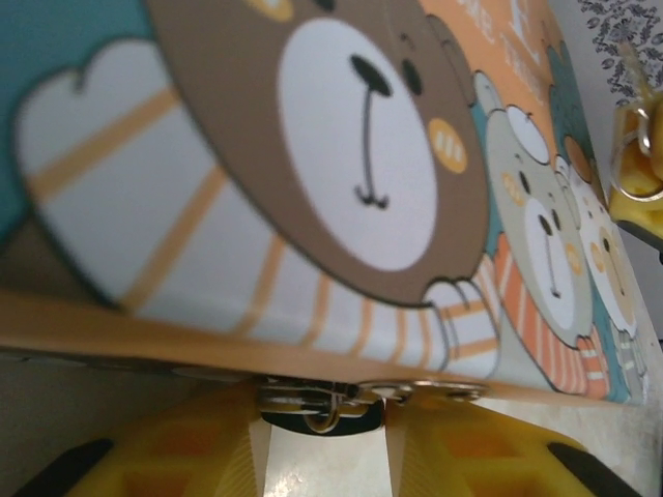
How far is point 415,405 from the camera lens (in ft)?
0.251

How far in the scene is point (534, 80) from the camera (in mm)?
99

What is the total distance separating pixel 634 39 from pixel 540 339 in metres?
0.669

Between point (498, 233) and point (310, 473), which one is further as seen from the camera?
point (310, 473)

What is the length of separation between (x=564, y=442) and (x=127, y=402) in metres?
0.082

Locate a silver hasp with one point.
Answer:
(435, 390)

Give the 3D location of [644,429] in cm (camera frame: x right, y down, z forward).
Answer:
(29.6, 16.4, 37.3)

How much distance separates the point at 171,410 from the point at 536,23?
135 mm

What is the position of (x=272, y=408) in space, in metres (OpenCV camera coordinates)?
(-0.010, 0.031, 0.080)

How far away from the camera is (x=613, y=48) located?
546 mm

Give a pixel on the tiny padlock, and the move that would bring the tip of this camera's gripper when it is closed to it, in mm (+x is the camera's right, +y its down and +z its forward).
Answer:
(321, 417), offset (-1, 1, -7)

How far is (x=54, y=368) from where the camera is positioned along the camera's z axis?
7.8 centimetres

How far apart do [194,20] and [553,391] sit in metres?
0.068

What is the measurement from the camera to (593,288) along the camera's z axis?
0.089m

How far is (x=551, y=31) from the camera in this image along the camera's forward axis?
0.416ft

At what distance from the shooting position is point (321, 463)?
0.378 feet

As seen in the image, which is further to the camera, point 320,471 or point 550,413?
point 550,413

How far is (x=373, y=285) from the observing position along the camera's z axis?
0.042 metres

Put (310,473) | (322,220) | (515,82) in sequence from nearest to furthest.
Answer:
(322,220) → (515,82) → (310,473)
